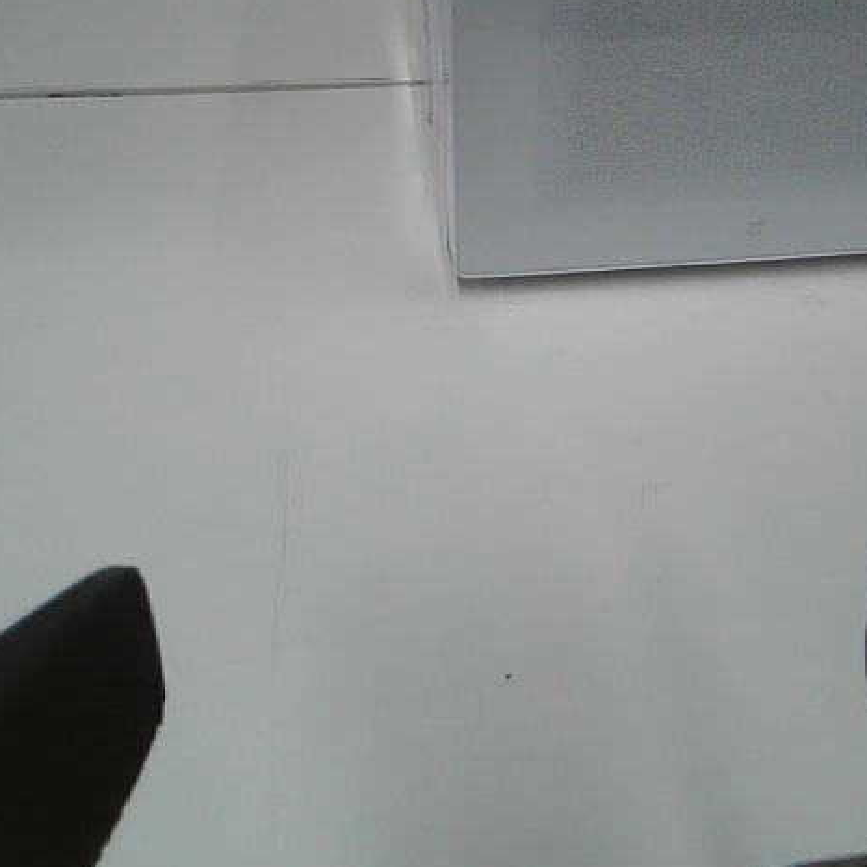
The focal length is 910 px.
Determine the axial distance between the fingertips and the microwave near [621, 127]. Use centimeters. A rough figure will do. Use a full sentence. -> Along the gripper's pointing direction, the microwave near [621, 127] lies ahead of the fingertips by 38 centimeters.
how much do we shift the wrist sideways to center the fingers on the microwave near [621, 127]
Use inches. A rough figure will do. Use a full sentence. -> I need to move sideways to line up with the microwave near [621, 127], and the move is 2 inches to the right.
